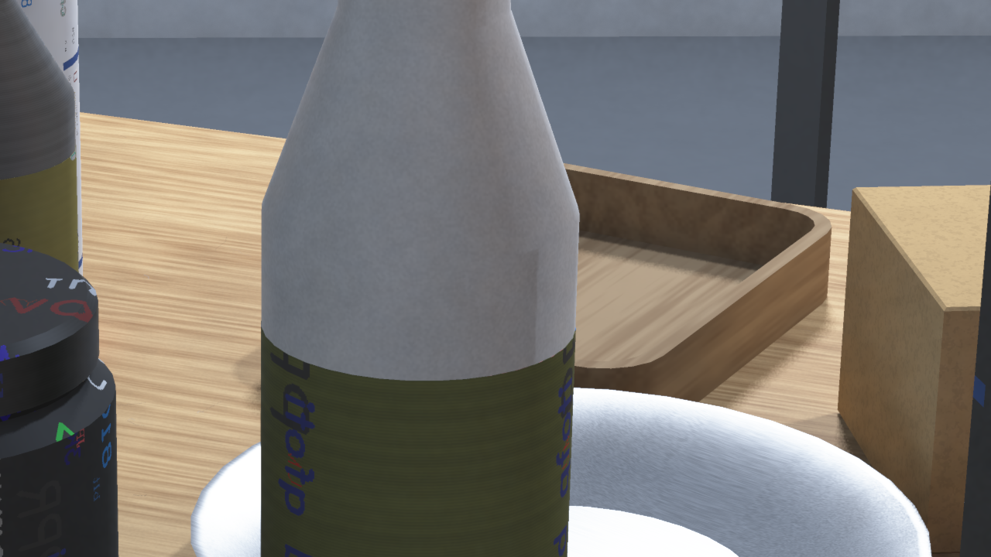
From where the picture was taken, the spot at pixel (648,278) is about 961 mm away.
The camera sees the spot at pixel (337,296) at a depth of 575 mm.
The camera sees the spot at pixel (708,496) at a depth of 794 mm.
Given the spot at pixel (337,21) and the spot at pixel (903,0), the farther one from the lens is the spot at pixel (903,0).
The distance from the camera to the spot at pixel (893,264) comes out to 809 mm.
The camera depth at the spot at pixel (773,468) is 794 mm.
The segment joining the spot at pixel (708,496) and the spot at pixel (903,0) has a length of 3512 mm.
